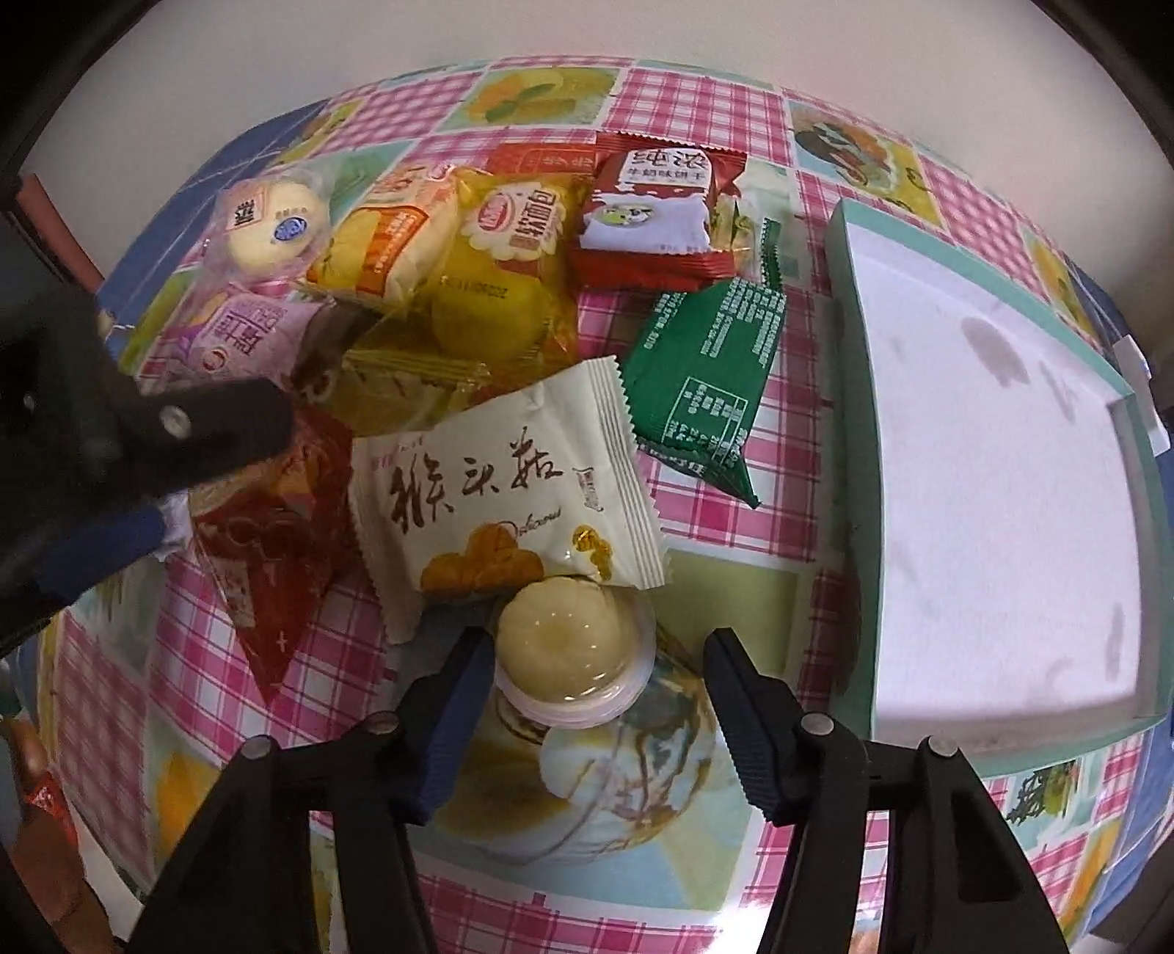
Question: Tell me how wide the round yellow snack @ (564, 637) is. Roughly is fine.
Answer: 3 cm wide.

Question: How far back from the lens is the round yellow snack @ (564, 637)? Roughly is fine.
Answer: Estimated at 9 cm.

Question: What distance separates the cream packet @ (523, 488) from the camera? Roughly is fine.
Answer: Roughly 11 cm.

